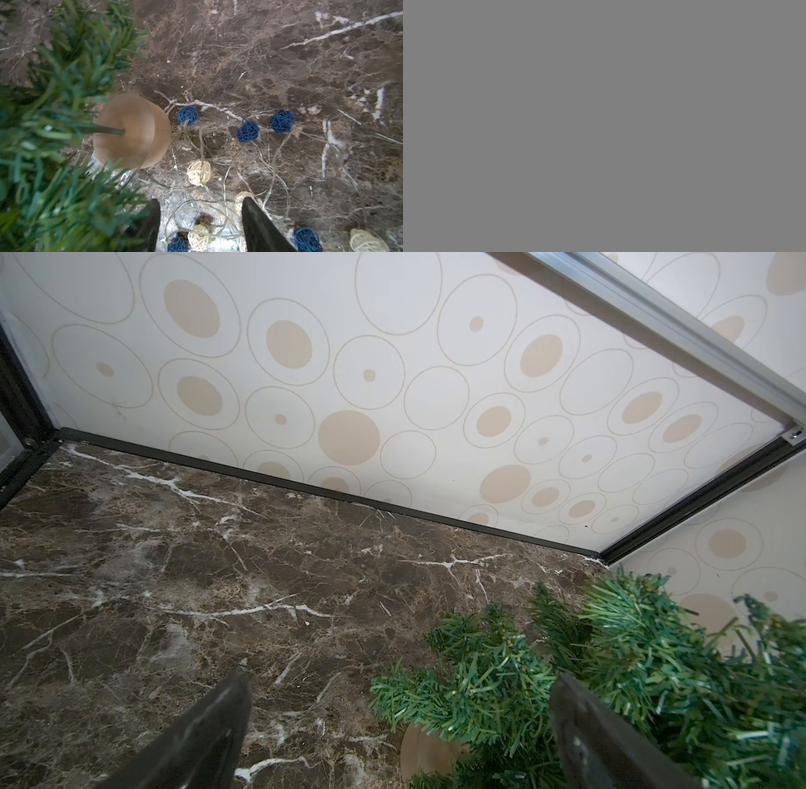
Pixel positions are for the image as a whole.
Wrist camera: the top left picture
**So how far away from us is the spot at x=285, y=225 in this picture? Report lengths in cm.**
Approximately 18.2 centimetres.

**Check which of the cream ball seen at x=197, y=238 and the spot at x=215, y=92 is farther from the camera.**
The spot at x=215, y=92 is further away.

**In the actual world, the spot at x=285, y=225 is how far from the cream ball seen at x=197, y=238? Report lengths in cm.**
11.6 centimetres or so.

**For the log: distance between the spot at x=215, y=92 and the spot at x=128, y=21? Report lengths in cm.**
Close to 14.2 centimetres.

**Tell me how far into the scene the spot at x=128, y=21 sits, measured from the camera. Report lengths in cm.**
12.7 centimetres or so.

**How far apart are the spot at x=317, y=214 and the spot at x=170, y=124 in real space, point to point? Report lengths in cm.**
Somewhere around 23.3 centimetres.

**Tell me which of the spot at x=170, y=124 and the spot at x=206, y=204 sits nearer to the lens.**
It's the spot at x=206, y=204.

